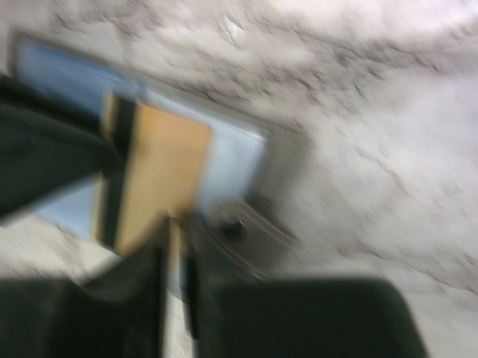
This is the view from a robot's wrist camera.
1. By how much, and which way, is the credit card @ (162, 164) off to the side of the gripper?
Left by 8 mm
